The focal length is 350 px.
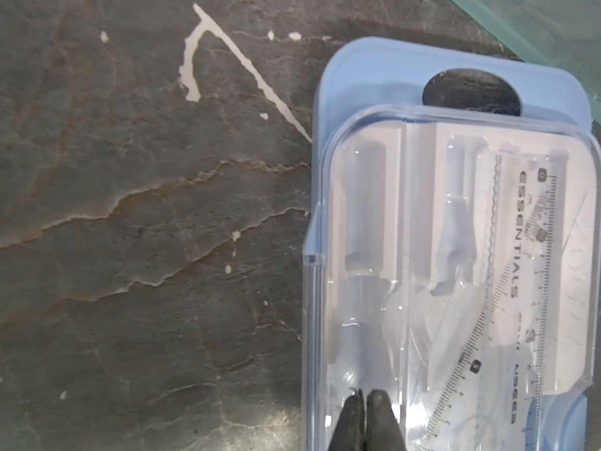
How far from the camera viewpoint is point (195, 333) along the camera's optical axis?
113 mm

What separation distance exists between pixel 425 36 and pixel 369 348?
99 mm

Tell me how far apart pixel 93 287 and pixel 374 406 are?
0.268 ft

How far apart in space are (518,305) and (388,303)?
46 mm

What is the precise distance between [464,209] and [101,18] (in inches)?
4.38

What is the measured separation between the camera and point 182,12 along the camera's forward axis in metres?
0.11

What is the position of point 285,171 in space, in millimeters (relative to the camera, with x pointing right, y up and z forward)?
(-4, 16, 113)

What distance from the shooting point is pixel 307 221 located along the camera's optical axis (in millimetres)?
115

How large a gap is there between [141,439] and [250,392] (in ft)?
0.10

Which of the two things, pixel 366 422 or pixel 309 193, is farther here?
pixel 309 193

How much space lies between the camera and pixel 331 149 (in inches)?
3.74

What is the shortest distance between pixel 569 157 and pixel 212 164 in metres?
0.11

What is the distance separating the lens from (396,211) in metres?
0.10

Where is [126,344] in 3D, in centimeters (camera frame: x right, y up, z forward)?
(-4.8, -3.2, 11.1)

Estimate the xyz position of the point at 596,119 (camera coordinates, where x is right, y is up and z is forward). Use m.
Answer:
(0.126, 0.042, 0.128)

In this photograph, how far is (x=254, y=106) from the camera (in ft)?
0.36

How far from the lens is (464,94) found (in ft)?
0.36

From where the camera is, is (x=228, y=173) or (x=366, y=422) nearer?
(x=366, y=422)

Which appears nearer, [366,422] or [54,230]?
[366,422]

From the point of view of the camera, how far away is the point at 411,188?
0.10 meters

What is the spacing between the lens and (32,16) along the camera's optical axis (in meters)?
0.10
